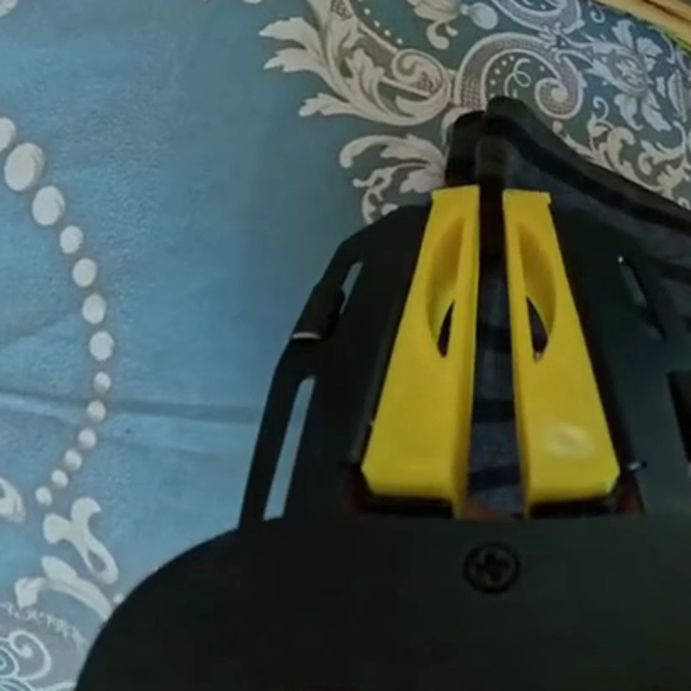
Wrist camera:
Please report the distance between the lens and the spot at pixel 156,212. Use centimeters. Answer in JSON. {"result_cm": 20}
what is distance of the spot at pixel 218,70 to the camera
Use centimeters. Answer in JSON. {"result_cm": 20}
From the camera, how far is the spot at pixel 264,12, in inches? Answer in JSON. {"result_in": 8}
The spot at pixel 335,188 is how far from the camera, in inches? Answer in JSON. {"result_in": 8}
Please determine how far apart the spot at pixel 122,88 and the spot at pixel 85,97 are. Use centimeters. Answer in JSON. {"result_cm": 2}
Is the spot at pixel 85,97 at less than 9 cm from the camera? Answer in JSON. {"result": false}
